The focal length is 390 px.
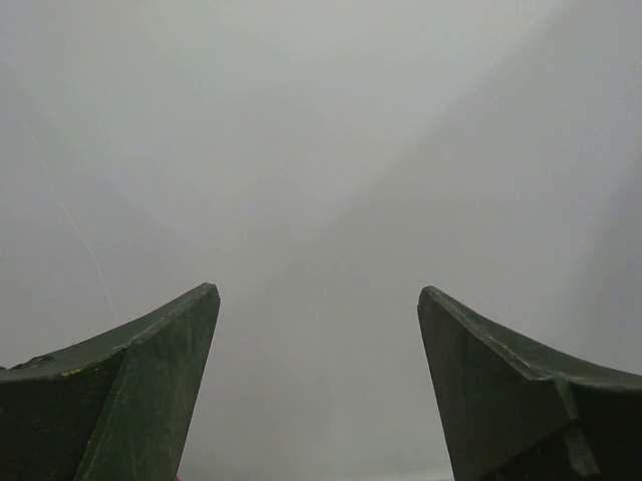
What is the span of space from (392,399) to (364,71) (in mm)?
475

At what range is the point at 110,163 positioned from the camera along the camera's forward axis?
0.51 metres

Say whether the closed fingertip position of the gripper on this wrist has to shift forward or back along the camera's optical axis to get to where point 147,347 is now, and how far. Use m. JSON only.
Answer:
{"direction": "back", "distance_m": 0.057}

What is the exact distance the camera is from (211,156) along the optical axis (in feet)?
1.69

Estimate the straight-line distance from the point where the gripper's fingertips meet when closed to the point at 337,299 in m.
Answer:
0.41

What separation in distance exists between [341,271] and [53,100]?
0.43 metres

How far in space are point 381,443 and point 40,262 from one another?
0.57 m

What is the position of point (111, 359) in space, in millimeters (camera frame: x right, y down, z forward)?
(-43, 23, 78)

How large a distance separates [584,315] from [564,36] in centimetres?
39.6

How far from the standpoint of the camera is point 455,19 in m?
0.50

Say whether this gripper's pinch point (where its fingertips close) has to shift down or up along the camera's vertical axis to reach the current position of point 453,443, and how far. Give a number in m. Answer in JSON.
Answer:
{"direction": "down", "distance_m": 0.038}

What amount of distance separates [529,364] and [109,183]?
1.820 ft

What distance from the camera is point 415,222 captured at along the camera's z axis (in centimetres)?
54.3

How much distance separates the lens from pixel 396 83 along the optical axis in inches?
20.12

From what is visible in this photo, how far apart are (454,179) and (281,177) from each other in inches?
9.34

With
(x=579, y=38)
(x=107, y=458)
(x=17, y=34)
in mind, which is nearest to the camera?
(x=107, y=458)

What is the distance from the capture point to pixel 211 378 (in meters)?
0.57

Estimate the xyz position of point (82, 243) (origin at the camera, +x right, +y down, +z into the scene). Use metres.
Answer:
(-0.328, -0.004, 0.527)

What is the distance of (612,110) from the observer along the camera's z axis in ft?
1.73

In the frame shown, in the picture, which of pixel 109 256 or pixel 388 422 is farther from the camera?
pixel 388 422

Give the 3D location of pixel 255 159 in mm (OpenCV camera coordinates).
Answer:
(-90, -115, 517)

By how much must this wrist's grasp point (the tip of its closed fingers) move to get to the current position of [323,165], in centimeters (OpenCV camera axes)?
(0.4, -12.6, 37.4)

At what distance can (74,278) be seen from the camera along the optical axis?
0.54 metres

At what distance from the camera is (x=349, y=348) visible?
0.57m

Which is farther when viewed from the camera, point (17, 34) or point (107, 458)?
point (17, 34)

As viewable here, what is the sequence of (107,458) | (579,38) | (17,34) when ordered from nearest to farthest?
(107,458)
(17,34)
(579,38)
